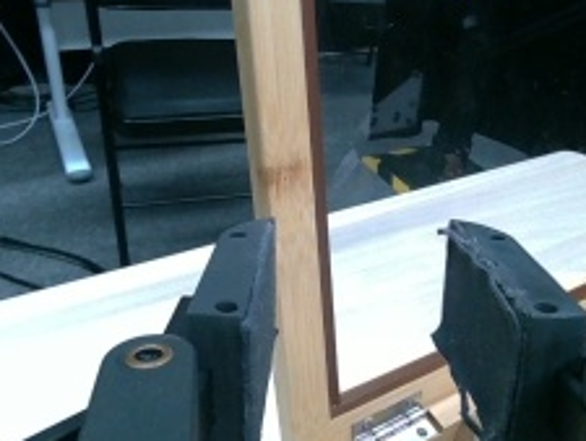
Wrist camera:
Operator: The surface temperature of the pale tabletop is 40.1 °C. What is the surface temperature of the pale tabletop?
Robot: 40.1 °C
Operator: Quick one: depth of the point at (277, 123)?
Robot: 0.185 m
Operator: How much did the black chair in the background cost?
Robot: The photo can't tell us its price.
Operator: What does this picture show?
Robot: Two dark gripper fingers are on either side of the wooden edge of a clear-paned frame, with a pale tabletop and a black chair behind it.
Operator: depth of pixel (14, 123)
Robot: 1.880 m
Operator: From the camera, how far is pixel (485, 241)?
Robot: 0.104 m
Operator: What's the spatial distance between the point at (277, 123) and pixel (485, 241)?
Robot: 0.097 m
